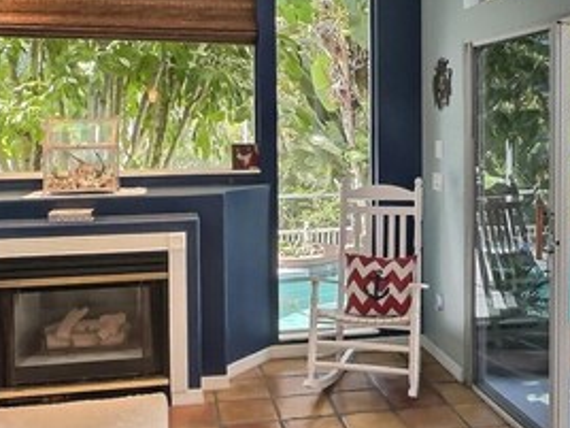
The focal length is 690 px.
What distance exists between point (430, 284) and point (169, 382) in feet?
5.48

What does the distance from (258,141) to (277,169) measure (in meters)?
0.21

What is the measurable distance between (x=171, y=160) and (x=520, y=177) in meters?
2.09

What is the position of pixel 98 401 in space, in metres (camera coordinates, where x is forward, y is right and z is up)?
(3.67, -0.93, -0.93)

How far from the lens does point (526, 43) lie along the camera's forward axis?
10.0 feet

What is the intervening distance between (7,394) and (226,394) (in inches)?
43.2

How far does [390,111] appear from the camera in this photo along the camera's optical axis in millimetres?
4288

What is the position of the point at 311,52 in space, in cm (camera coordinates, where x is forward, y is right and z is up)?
(431, 17, 103)

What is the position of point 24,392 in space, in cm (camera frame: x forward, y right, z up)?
(368, -131, -89)

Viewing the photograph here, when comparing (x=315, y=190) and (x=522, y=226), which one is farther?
(x=315, y=190)

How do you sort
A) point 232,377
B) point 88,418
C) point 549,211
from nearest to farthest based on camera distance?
1. point 549,211
2. point 88,418
3. point 232,377

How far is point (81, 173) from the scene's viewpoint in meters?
3.89

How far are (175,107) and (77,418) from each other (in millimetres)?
1819

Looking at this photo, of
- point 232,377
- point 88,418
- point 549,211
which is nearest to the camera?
point 549,211

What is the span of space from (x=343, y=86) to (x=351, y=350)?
1.62 meters

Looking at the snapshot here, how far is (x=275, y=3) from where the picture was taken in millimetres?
4158

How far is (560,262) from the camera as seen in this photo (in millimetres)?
2875

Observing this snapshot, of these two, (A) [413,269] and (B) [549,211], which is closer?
(B) [549,211]

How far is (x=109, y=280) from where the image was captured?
3.69 metres

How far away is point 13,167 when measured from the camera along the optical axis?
4167 mm

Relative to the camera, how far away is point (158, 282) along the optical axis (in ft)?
12.3

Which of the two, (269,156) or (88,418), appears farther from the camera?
(269,156)

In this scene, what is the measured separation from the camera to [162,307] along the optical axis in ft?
12.4
